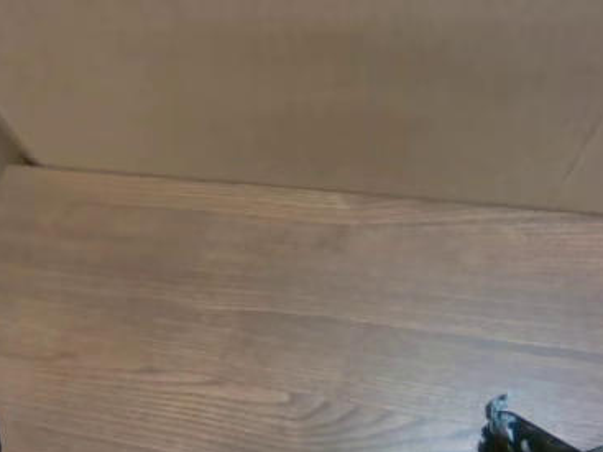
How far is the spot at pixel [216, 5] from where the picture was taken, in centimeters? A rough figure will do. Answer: roughly 47 centimeters
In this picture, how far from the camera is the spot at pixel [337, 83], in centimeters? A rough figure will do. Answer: roughly 53 centimeters
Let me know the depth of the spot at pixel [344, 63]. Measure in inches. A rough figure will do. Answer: roughly 20 inches
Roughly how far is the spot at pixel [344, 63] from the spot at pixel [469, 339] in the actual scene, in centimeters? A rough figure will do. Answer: roughly 31 centimeters
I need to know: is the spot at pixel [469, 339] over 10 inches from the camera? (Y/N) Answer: Y
